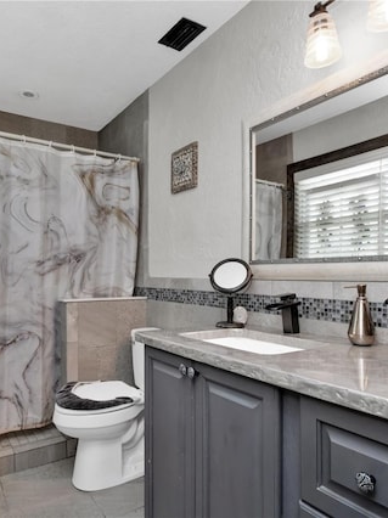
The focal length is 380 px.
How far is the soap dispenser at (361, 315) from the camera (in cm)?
123.0
